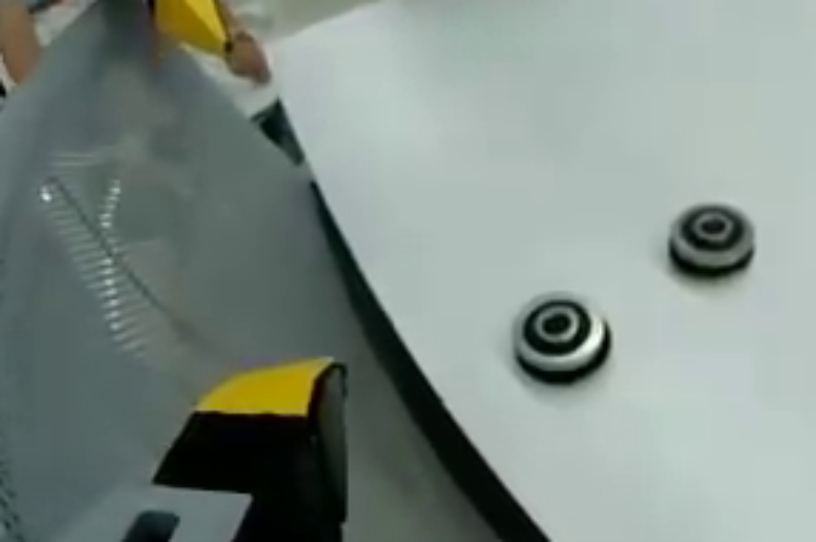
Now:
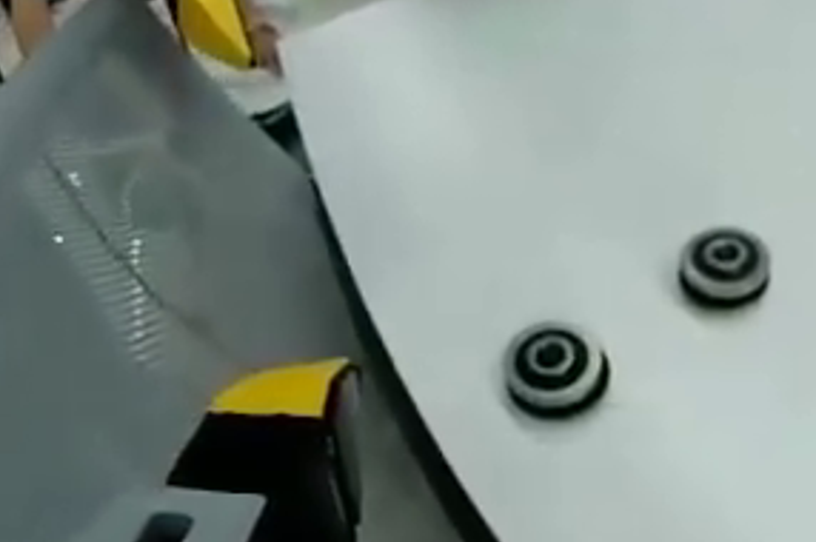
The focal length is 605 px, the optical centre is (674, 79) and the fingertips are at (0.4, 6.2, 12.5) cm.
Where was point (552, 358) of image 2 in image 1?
[558, 326]
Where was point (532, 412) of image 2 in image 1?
[540, 377]
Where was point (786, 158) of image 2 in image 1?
[763, 142]
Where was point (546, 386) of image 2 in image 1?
[553, 352]
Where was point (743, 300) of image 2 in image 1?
[730, 269]
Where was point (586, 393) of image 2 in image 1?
[590, 358]
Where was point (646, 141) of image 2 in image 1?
[630, 129]
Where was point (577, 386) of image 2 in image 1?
[582, 352]
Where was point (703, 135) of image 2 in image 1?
[684, 123]
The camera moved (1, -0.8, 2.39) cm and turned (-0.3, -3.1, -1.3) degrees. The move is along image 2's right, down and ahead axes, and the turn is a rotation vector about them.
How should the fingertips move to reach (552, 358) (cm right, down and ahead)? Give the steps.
In image 1: (558, 326)
Lens distortion: too large to triangulate
Depth ≈ 22.7 cm
Right of the camera ≈ -5.0 cm
Down from the camera ≈ 11.5 cm
From the fingertips = (right, down, depth) - fingertips = (-5.0, 11.5, 22.7) - (0.4, 6.2, 12.5) = (-5.4, 5.3, 10.2) cm
Between the fingers? no
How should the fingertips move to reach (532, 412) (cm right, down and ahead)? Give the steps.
In image 1: (540, 377)
Lens distortion: too large to triangulate
Depth ≈ 21.8 cm
Right of the camera ≈ -5.9 cm
Down from the camera ≈ 13.7 cm
From the fingertips = (right, down, depth) - fingertips = (-5.9, 13.7, 21.8) - (0.4, 6.2, 12.5) = (-6.3, 7.5, 9.3) cm
Between the fingers? no
